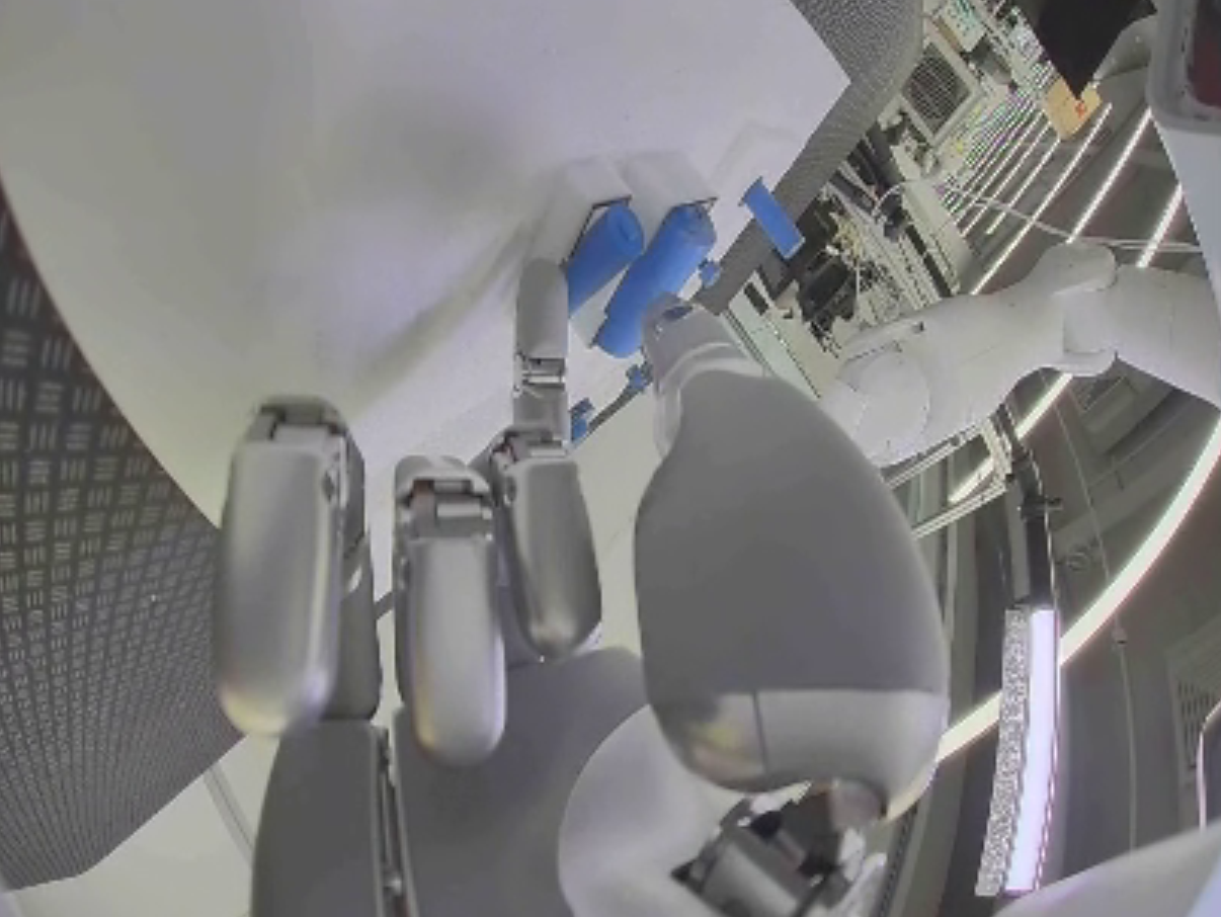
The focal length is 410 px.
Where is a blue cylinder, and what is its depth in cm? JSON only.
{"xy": [615, 238], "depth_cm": 11.2}
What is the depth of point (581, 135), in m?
0.10
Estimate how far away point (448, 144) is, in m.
0.07
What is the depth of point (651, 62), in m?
0.10
